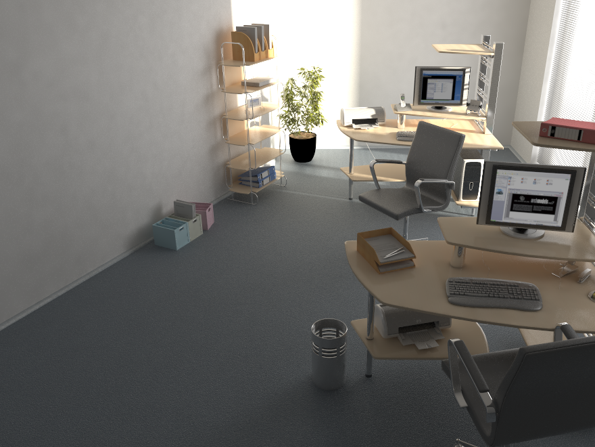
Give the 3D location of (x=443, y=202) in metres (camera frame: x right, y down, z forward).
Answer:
(1.17, -0.17, 4.76)

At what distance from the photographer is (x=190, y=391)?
11.6 ft

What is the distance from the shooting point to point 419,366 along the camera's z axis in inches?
146

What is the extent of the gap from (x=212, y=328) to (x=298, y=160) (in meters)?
3.46

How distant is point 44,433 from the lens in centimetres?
327

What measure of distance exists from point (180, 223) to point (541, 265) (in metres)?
3.08

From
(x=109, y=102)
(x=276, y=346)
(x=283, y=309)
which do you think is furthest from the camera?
(x=109, y=102)

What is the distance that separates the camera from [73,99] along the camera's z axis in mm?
4390

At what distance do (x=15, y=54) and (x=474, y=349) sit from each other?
3393mm

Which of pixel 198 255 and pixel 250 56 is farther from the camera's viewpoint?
pixel 250 56

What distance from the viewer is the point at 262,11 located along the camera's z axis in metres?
6.27

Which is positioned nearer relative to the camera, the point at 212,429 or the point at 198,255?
the point at 212,429

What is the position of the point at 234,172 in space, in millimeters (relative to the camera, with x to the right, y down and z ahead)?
(-649, -530, 6268)

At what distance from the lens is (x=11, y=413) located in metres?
3.42

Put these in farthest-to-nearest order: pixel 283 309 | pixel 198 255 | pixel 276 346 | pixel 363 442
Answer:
1. pixel 198 255
2. pixel 283 309
3. pixel 276 346
4. pixel 363 442

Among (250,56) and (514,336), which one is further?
(250,56)

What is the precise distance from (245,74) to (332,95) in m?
2.10

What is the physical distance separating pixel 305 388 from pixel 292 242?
6.33ft

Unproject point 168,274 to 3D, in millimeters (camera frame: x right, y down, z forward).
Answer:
(-1037, 410, 4830)

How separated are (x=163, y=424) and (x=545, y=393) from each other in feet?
6.63

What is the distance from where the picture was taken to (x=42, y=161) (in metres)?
4.26

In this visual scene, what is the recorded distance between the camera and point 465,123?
6.00 metres

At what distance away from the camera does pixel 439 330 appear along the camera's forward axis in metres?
3.53
